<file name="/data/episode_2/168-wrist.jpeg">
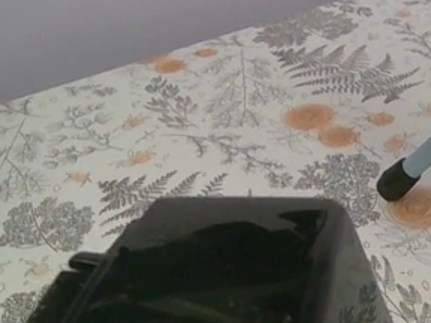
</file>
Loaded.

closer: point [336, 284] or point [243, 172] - point [336, 284]
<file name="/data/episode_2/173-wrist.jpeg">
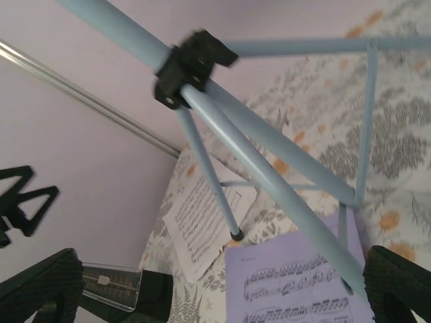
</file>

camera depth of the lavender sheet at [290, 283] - 0.35m
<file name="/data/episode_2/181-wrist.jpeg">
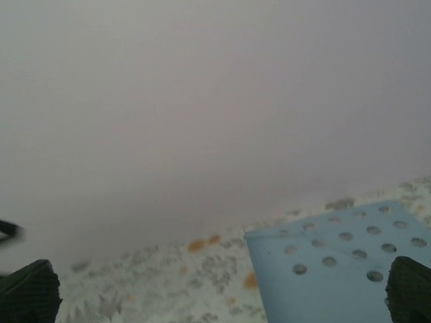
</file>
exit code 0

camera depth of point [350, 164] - 0.62m
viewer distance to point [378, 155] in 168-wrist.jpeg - 0.44m
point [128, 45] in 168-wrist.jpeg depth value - 0.69m
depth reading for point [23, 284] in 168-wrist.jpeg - 0.39m
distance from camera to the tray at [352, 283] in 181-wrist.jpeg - 0.47m
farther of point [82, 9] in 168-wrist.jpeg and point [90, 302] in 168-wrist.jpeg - point [82, 9] in 168-wrist.jpeg
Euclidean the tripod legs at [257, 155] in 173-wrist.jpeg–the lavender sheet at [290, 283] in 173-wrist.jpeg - 0.24m
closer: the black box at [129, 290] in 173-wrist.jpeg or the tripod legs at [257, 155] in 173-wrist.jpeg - the tripod legs
